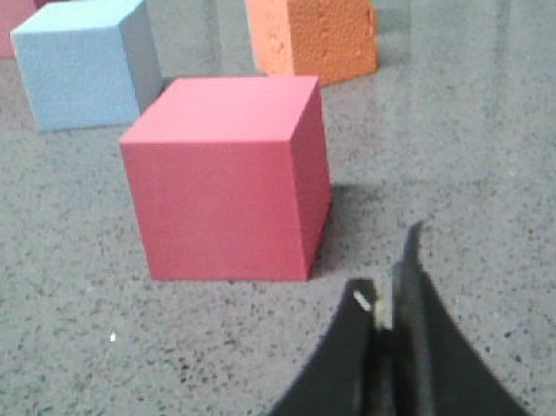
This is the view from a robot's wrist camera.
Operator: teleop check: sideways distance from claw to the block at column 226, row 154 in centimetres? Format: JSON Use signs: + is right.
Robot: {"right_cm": -5.7}
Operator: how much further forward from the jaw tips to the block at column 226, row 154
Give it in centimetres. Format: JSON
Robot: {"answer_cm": 13.2}
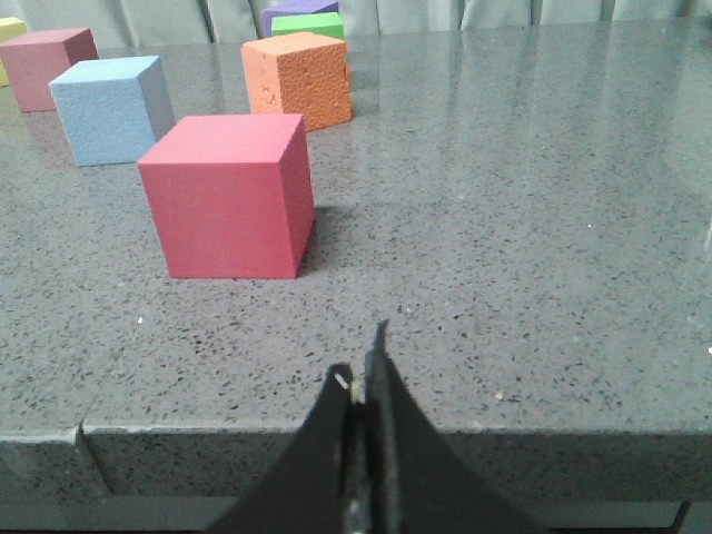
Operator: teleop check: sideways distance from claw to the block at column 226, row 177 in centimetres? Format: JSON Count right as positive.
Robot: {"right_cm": -5.8}
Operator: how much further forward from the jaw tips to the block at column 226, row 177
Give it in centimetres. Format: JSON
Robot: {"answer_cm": 13.2}
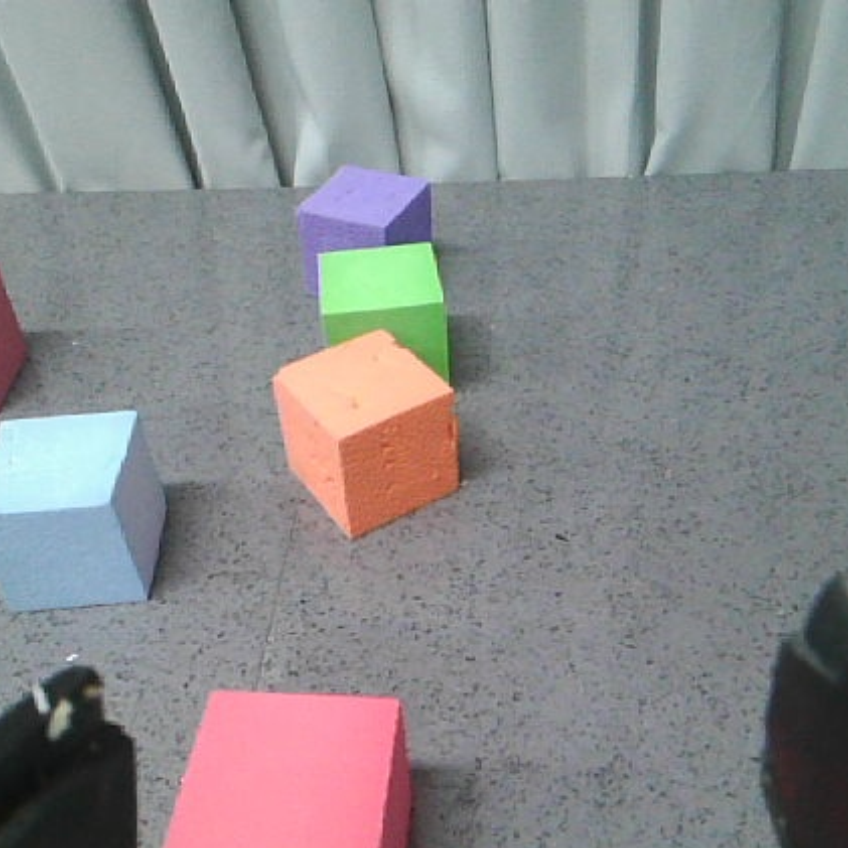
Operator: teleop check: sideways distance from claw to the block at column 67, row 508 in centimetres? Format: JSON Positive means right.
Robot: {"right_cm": -14.5}
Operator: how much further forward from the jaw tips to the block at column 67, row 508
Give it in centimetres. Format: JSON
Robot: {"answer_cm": 26.4}
